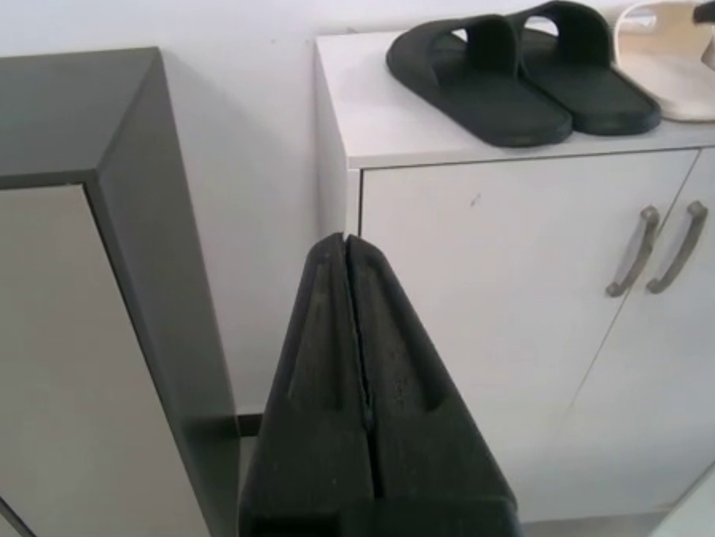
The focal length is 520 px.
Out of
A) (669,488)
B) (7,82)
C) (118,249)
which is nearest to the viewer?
(118,249)

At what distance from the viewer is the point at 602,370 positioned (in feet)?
1.89

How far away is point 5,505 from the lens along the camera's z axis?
61.9cm

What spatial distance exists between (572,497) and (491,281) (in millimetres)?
498

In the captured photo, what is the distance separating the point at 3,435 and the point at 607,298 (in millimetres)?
620

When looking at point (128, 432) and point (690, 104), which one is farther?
point (128, 432)

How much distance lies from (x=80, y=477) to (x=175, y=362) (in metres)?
0.21

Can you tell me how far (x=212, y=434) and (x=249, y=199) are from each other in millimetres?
329

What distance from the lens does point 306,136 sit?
66.0cm

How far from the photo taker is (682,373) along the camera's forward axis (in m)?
0.60

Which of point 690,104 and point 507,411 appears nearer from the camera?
point 690,104

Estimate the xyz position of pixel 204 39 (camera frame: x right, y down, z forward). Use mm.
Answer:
(-170, -253, 568)

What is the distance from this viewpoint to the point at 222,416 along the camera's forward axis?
0.80 metres

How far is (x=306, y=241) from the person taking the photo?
760mm

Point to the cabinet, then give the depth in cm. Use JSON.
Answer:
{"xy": [513, 300], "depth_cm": 48.4}

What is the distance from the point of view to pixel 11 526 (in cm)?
64.0

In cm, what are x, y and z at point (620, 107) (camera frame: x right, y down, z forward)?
(18.7, -11.5, 40.0)

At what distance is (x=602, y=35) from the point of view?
1.504 feet
